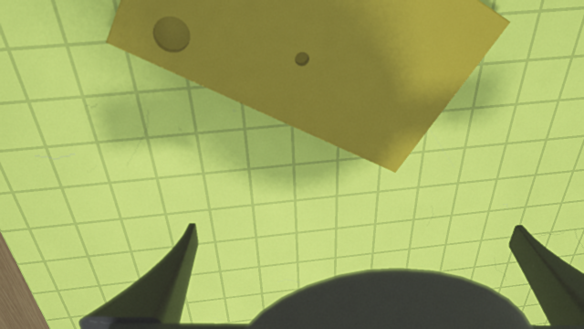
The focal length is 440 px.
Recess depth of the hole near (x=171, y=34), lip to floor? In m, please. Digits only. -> 0.004
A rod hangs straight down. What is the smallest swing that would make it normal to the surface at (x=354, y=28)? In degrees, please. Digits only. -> 0
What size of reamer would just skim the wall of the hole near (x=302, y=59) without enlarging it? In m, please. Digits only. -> 0.005
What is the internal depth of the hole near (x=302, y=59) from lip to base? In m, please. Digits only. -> 0.003
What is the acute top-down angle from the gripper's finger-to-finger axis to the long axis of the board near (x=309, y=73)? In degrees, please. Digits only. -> 29
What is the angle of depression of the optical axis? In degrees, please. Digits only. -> 57
